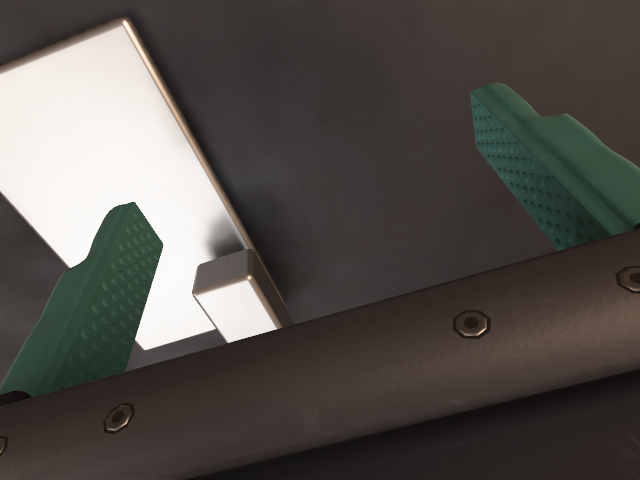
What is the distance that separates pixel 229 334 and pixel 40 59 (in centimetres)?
13.7

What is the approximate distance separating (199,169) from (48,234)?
0.262 ft

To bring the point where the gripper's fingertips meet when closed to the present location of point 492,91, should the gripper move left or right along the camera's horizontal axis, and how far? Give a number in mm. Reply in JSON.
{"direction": "right", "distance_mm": 55}

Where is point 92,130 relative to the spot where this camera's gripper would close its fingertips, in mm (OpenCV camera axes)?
(-86, -22, 35)

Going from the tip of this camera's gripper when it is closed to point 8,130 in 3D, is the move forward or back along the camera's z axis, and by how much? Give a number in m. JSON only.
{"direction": "forward", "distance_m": 0.032}

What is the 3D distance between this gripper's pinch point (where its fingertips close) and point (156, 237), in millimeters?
56

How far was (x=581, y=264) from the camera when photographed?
61 mm

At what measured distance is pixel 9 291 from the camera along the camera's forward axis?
0.240 metres

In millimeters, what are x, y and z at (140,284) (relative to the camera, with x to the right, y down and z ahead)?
(-54, 13, 139)

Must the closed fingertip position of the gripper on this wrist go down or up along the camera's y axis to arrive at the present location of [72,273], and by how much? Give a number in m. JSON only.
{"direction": "down", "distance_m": 0.031}

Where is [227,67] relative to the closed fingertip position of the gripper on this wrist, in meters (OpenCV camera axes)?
(-0.031, -0.046, 0.030)

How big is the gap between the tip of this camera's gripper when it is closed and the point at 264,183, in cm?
6.6

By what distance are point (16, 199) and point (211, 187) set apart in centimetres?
8.5

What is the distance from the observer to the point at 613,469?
42 millimetres

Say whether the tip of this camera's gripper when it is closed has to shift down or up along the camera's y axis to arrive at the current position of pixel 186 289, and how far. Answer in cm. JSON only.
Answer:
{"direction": "down", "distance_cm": 4.8}

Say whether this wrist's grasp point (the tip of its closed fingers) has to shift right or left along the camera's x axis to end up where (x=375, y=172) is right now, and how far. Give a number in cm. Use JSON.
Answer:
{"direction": "right", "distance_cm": 3.1}

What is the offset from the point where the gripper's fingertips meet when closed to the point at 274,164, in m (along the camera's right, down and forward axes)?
(-0.015, -0.012, 0.057)

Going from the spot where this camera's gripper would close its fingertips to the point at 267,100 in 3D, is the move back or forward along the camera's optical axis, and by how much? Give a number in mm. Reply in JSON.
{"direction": "forward", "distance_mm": 39}

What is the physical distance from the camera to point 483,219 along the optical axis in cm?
23.7

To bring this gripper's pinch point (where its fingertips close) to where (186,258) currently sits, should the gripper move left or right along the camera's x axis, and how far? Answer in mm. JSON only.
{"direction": "left", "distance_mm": 61}
